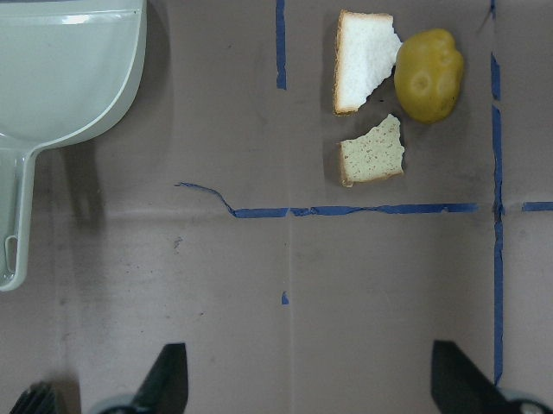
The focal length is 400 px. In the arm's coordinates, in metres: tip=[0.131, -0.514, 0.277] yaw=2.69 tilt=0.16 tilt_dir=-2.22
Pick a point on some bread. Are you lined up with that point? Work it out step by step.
Bread: pixel (364, 61)
Going straight down, the gripper lands at: (282, 270)
Error right in the picture ≈ 0.089 m
Error up in the picture ≈ 0.220 m
Picture right, in the arm's axes = (cos(yaw), sin(yaw)) = (cos(2.69), sin(2.69)) = (-0.900, 0.436)
Picture up, in the arm's axes = (-sin(yaw), cos(yaw)) = (-0.436, -0.900)
Move = error right · picture right + error up · picture up = 0.089 · (-0.900, 0.436) + 0.220 · (-0.436, -0.900) = (-0.176, -0.159) m
New position = tip + move = (0.131, -0.514) + (-0.176, -0.159) = (-0.045, -0.673) m
Distance to move = √((-0.176)² + (-0.159)²) = 0.237 m
Lined up (within 0.02 m)? 0.237 ≥ 0.02, so no
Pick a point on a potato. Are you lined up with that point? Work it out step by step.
Potato: pixel (429, 76)
Going straight down, the gripper lands at: (282, 270)
Error right in the picture ≈ 0.144 m
Error up in the picture ≈ 0.192 m
Picture right, in the arm's axes = (cos(yaw), sin(yaw)) = (cos(2.69), sin(2.69)) = (-0.900, 0.436)
Picture up, in the arm's axes = (-sin(yaw), cos(yaw)) = (-0.436, -0.900)
Move = error right · picture right + error up · picture up = 0.144 · (-0.900, 0.436) + 0.192 · (-0.436, -0.900) = (-0.213, -0.110) m
New position = tip + move = (0.131, -0.514) + (-0.213, -0.110) = (-0.082, -0.624) m
Distance to move = √((-0.213)² + (-0.110)²) = 0.240 m
Lined up (within 0.02 m)? 0.240 ≥ 0.02, so no
